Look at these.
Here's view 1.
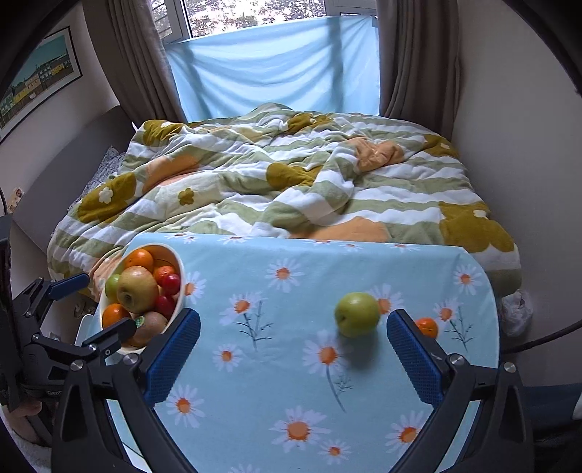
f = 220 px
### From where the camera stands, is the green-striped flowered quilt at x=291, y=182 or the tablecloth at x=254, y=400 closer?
The tablecloth.

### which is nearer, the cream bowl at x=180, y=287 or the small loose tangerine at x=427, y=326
The small loose tangerine.

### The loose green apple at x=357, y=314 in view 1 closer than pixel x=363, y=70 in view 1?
Yes.

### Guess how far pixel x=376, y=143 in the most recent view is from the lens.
77.2 centimetres.

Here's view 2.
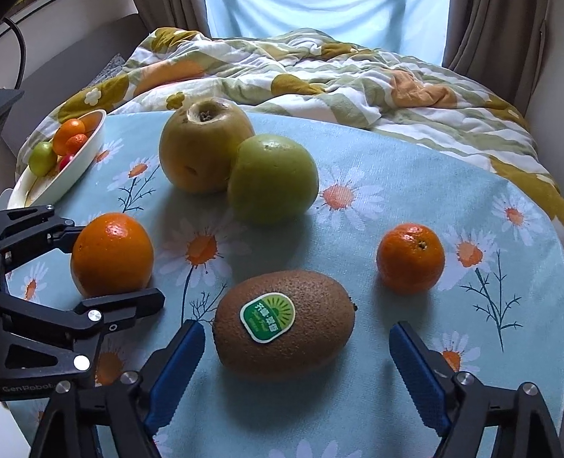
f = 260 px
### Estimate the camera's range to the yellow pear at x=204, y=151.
15.0 centimetres.

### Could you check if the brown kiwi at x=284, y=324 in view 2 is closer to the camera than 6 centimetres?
No.

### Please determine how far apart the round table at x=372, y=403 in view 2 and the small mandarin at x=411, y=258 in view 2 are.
7.3 centimetres.

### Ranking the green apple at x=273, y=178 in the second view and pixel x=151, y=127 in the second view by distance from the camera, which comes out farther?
Pixel x=151, y=127 in the second view.

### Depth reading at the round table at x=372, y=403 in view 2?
9.8 centimetres.

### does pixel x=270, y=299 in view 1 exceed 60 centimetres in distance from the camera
No.

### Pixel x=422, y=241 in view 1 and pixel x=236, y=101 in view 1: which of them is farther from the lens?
Pixel x=236, y=101 in view 1.

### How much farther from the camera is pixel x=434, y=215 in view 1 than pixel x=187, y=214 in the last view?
31.4 centimetres.

